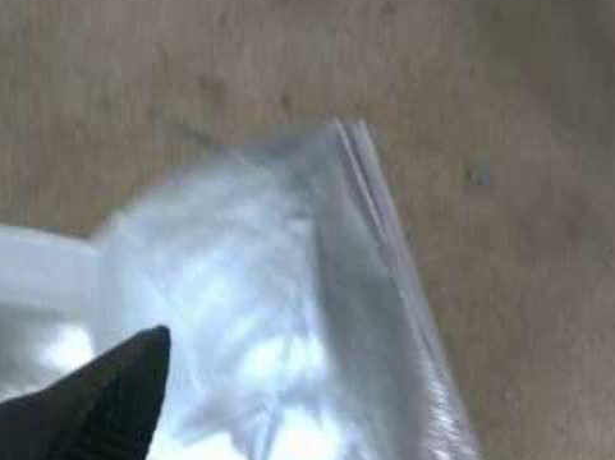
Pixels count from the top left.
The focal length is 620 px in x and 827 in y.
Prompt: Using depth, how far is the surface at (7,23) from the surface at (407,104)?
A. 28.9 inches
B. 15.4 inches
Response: B

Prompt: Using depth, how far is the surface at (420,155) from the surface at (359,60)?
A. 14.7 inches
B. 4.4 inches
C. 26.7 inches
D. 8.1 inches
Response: B

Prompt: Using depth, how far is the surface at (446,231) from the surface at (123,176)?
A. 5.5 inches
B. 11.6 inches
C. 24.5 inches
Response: B

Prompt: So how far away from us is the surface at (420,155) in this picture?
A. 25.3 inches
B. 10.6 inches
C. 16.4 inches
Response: A

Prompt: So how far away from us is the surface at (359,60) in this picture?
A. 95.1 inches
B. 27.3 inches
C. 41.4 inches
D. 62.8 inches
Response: B

